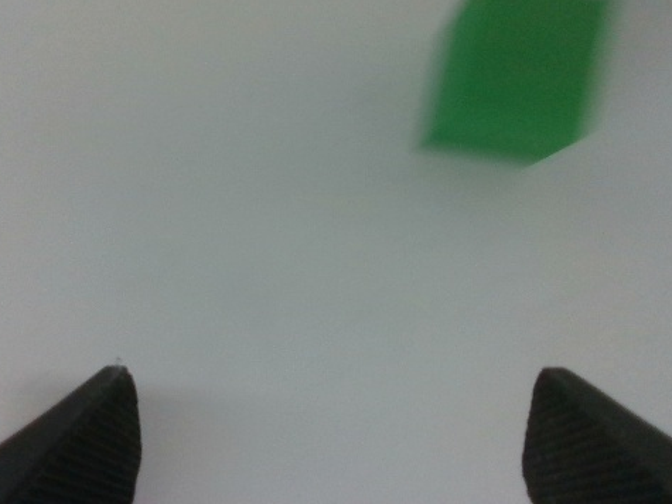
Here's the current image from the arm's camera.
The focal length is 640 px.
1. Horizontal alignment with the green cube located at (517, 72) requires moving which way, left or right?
right
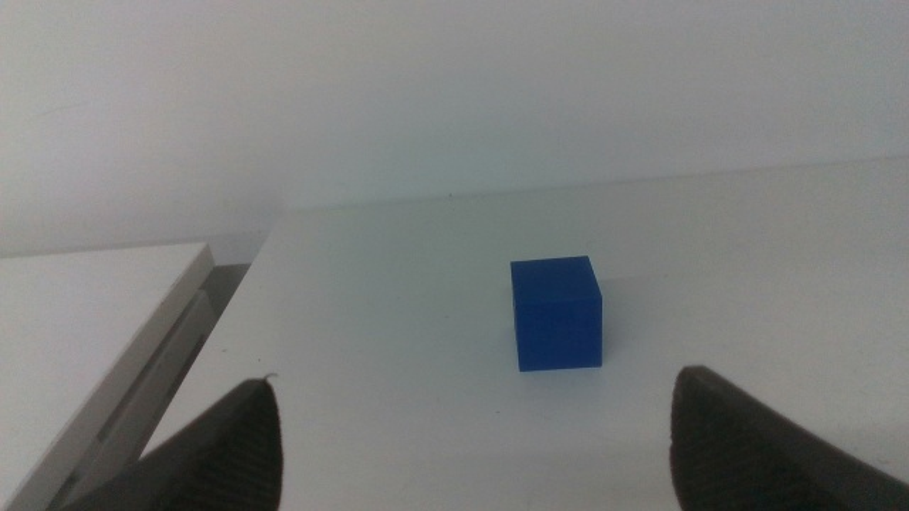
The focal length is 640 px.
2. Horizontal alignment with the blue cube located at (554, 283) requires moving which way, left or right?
right
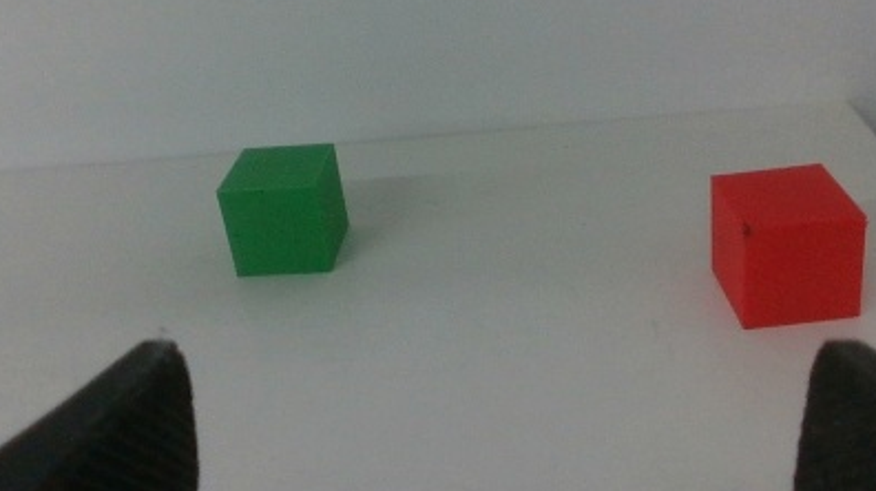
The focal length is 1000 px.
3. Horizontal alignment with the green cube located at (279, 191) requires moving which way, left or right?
left
